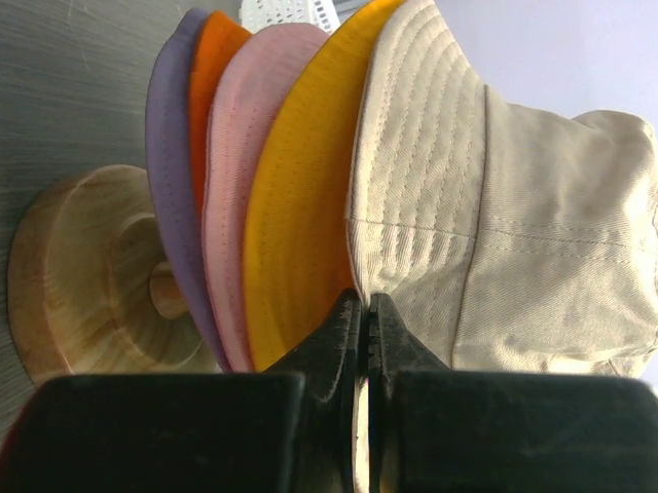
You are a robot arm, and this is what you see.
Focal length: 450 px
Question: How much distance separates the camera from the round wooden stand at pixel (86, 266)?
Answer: 22.4 cm

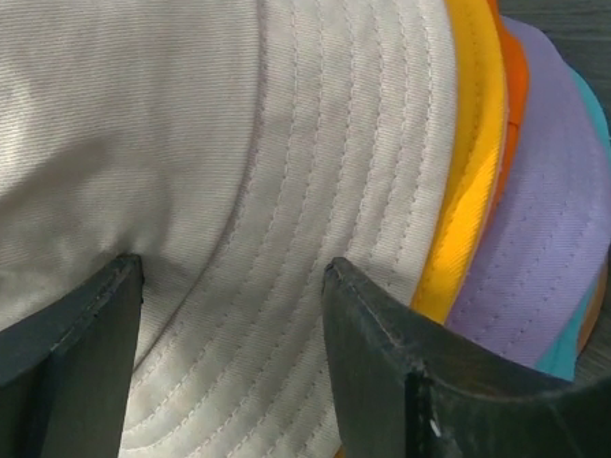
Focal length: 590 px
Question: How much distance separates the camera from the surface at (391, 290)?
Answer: 14.1 cm

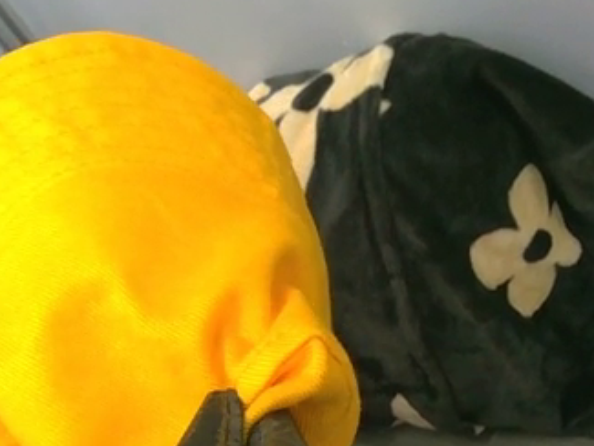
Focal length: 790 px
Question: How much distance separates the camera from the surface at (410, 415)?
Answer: 63.6 cm

